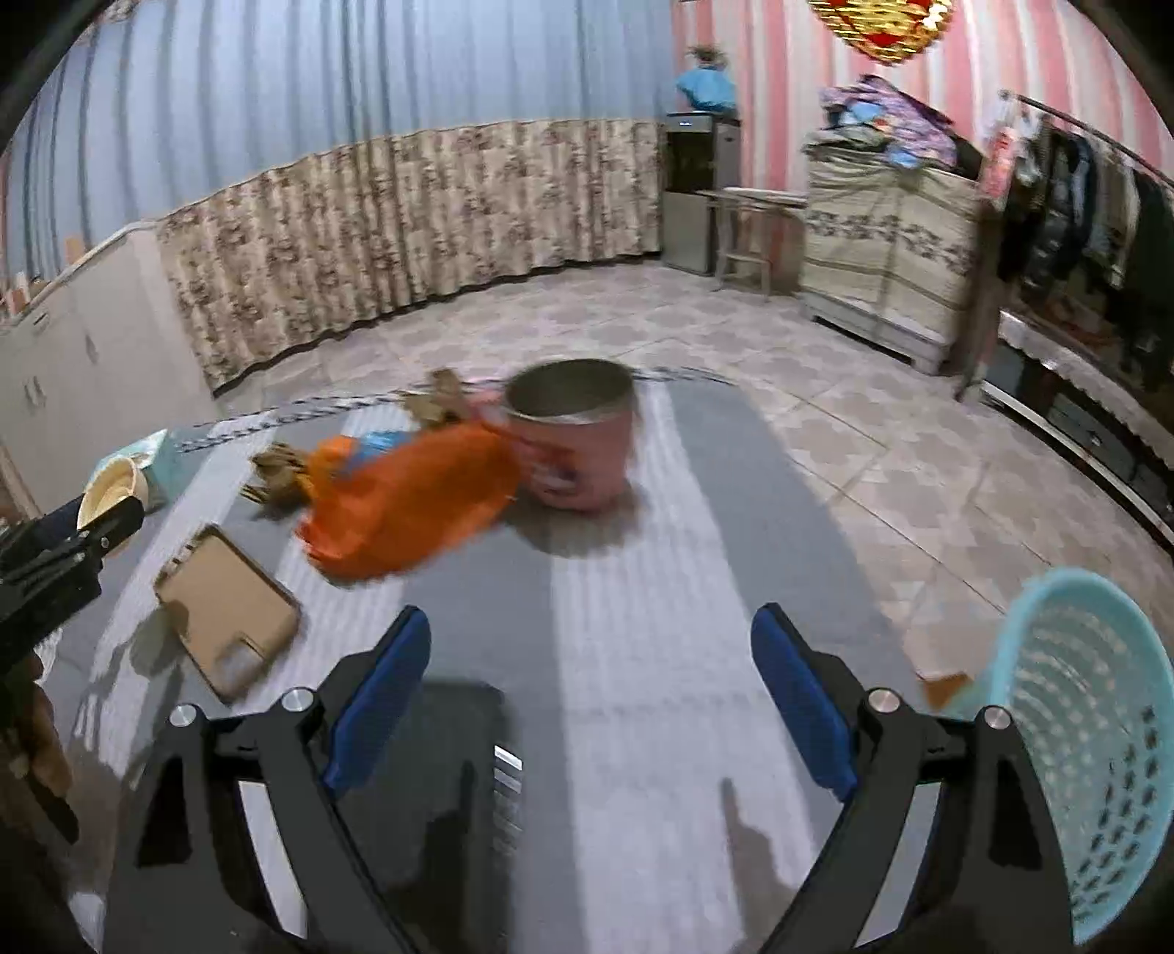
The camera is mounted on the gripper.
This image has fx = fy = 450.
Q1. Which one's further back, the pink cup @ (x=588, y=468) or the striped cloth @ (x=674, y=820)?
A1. the pink cup

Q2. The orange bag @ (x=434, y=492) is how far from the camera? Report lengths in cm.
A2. 24.2 cm

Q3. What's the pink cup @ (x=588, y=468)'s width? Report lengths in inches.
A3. 2.5 in

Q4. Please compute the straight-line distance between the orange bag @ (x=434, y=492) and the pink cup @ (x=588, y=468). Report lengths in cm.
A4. 8.8 cm

